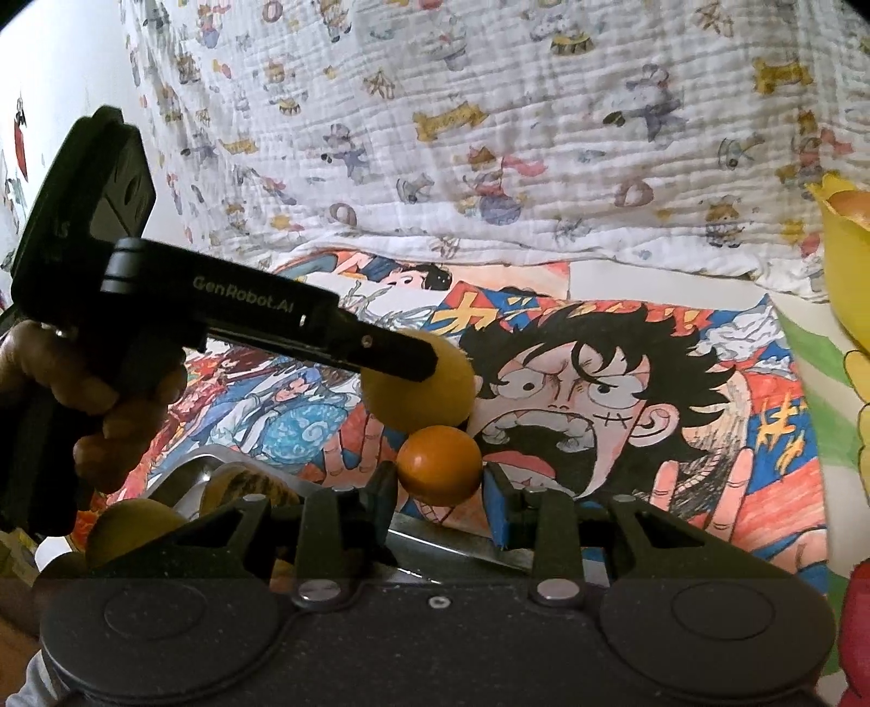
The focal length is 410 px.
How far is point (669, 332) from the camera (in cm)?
24.5
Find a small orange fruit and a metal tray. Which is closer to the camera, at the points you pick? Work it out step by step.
Small orange fruit: pixel (437, 470), depth ≈ 13.1 cm
Metal tray: pixel (184, 479), depth ≈ 23.2 cm
Compare the depths: 13.1 < 23.2
Closer to the camera: small orange fruit
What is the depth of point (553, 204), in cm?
34.0
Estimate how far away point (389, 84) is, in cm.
31.9
